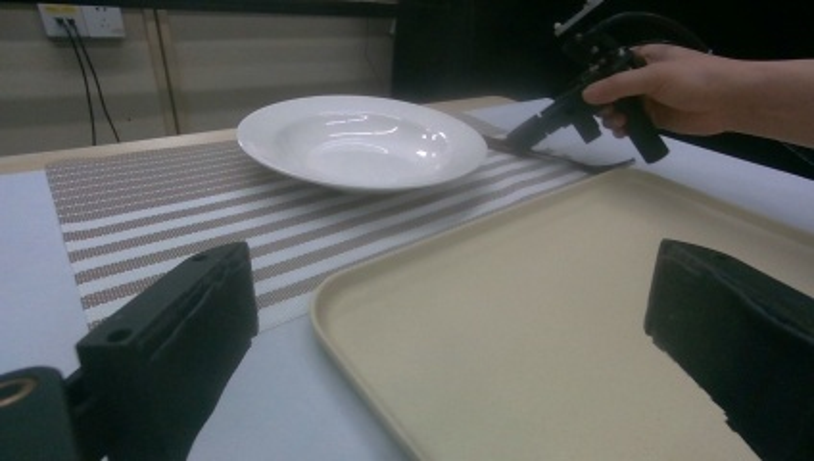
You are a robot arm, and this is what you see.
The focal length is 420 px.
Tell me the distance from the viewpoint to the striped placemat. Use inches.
10.9

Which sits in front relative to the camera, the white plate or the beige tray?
beige tray

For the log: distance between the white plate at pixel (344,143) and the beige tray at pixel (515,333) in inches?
10.4

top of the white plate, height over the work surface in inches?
1.3

